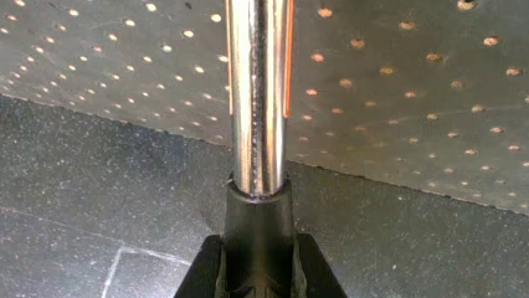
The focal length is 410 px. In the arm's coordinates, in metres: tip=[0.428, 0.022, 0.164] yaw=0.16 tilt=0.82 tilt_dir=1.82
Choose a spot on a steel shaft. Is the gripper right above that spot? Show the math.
Steel shaft: pixel (260, 37)
Spot straight below the gripper: (258, 241)
Error right in the picture ≈ 0.003 m
Error up in the picture ≈ 0.033 m
Picture right, in the arm's axes = (cos(yaw), sin(yaw)) = (cos(0.16), sin(0.16)) = (0.987, 0.159)
Picture up, in the arm's axes = (-sin(yaw), cos(yaw)) = (-0.159, 0.987)
Move = error right × picture right + error up × picture up = 0.003 × (0.987, 0.159) + 0.033 × (-0.159, 0.987) = (-0.002, 0.033) m
Goal = tip + move = (0.428, 0.022) + (-0.002, 0.033) = (0.426, 0.055) m
Distance to move = √((-0.002)² + 0.033²) = 0.033 m
Lined up (within 0.02 m)? 0.033 ≥ 0.02, so no
